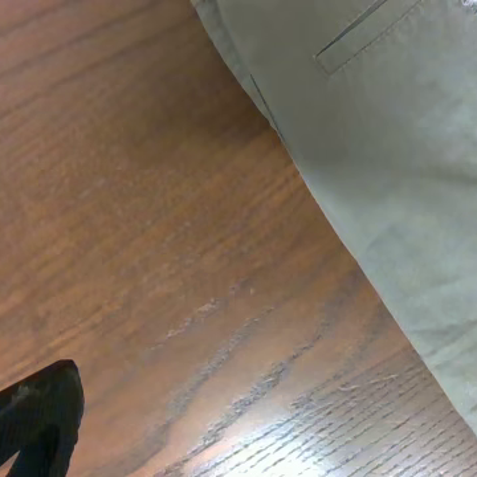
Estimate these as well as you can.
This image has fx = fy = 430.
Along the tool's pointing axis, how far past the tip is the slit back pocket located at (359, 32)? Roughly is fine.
The slit back pocket located at (359, 32): 14 cm.

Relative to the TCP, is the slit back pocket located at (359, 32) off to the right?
yes

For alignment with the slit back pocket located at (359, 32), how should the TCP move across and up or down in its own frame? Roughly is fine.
Go 3 cm right and 7 cm up.

